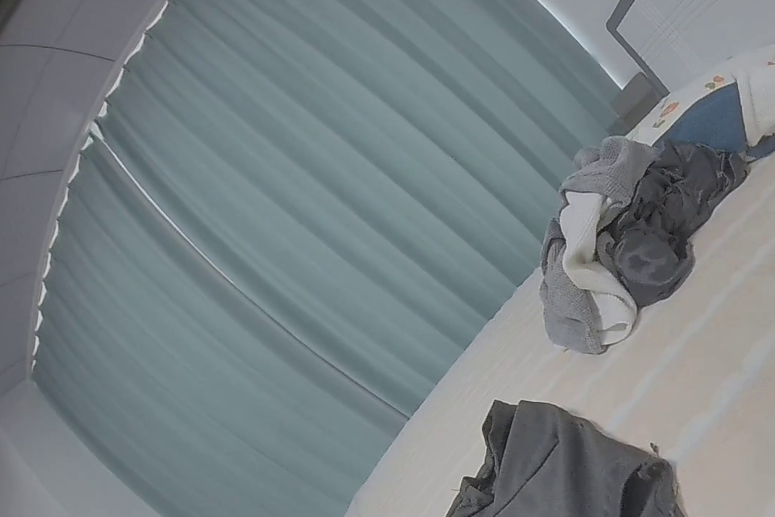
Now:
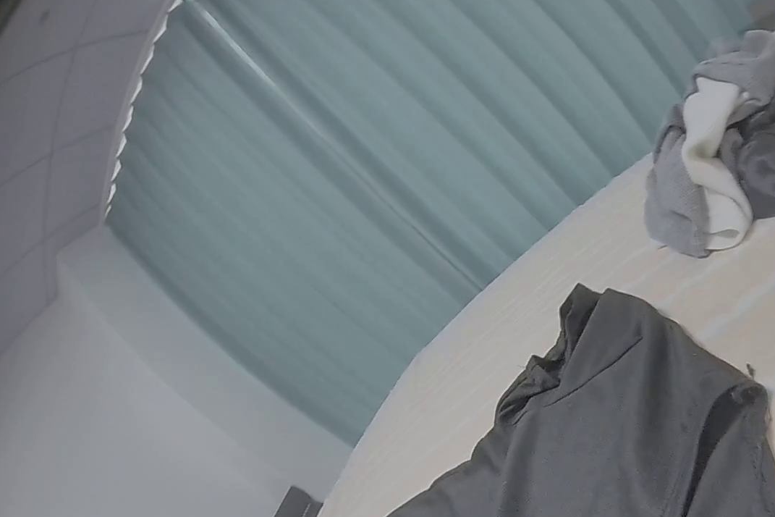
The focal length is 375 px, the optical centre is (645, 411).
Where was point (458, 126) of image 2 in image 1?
[363, 261]
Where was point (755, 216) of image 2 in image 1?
[639, 305]
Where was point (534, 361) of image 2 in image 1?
[467, 482]
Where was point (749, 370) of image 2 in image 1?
[653, 448]
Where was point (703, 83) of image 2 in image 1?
[571, 196]
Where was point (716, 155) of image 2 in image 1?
[595, 259]
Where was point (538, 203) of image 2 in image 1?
[451, 325]
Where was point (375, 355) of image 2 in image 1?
[314, 502]
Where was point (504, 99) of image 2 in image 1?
[402, 229]
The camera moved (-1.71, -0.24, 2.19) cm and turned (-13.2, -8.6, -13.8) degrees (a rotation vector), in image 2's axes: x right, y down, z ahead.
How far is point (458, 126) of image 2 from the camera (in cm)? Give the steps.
In image 1: (363, 261)
Lens distortion: too large to triangulate
Depth ~ 117.5 cm
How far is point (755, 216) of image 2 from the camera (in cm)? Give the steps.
In image 1: (639, 305)
Lens distortion: too large to triangulate
Depth ~ 29.8 cm
